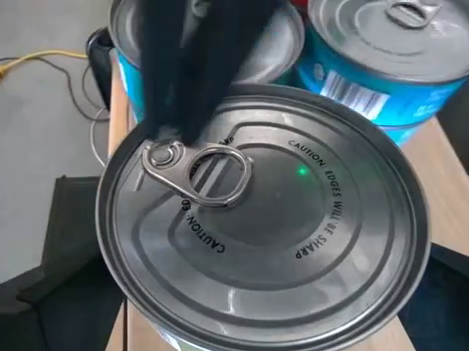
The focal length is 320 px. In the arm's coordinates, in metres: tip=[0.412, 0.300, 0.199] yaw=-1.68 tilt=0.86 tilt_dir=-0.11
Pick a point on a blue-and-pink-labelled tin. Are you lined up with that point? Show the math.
Blue-and-pink-labelled tin: pixel (394, 51)
Where the gripper would land if lowered vertically: (255, 238)
Error right in the image ≈ 0.064 m
Error up in the image ≈ 0.080 m
Image right, in the arm's axes = (cos(yaw), sin(yaw)) = (cos(-1.68), sin(-1.68)) = (-0.109, -0.994)
Image up, in the arm's axes = (-sin(yaw), cos(yaw)) = (0.994, -0.109)
Move = error right × image right + error up × image up = 0.064 × (-0.109, -0.994) + 0.080 × (0.994, -0.109) = (0.073, -0.072) m
New position = tip + move = (0.412, 0.300) + (0.073, -0.072) = (0.485, 0.228) m
Distance to move = √(0.073² + (-0.072)²) = 0.103 m
Lined up (within 0.02 m)? 0.103 ≥ 0.02, so no
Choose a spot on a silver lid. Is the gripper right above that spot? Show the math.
Silver lid: pixel (418, 40)
Where the gripper would land if lowered vertically: (255, 238)
Error right in the image ≈ 0.077 m
Error up in the image ≈ 0.089 m
Image right, in the arm's axes = (cos(yaw), sin(yaw)) = (cos(-1.68), sin(-1.68)) = (-0.109, -0.994)
Image up, in the arm's axes = (-sin(yaw), cos(yaw)) = (0.994, -0.109)
Move = error right × image right + error up × image up = 0.077 × (-0.109, -0.994) + 0.089 × (0.994, -0.109) = (0.080, -0.086) m
New position = tip + move = (0.412, 0.300) + (0.080, -0.086) = (0.492, 0.214) m
Distance to move = √(0.080² + (-0.086)²) = 0.117 m
Lined up (within 0.02 m)? 0.117 ≥ 0.02, so no
